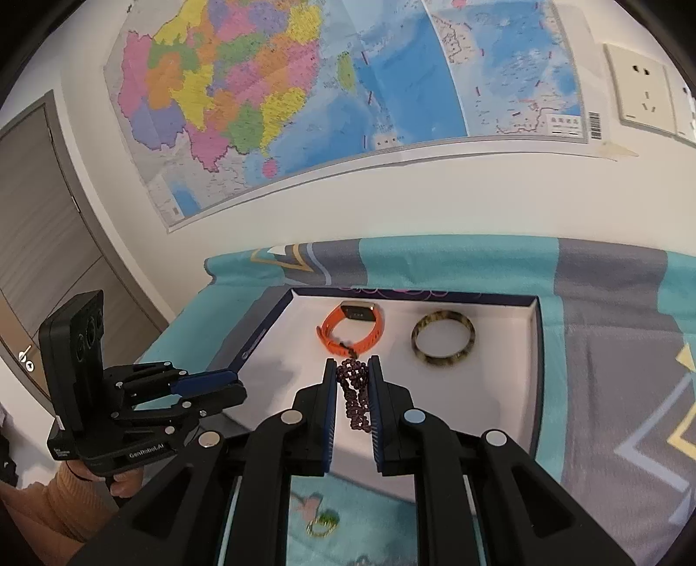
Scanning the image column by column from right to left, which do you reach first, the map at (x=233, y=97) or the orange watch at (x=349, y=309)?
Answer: the orange watch
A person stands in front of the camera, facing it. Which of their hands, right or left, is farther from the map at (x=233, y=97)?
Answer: left
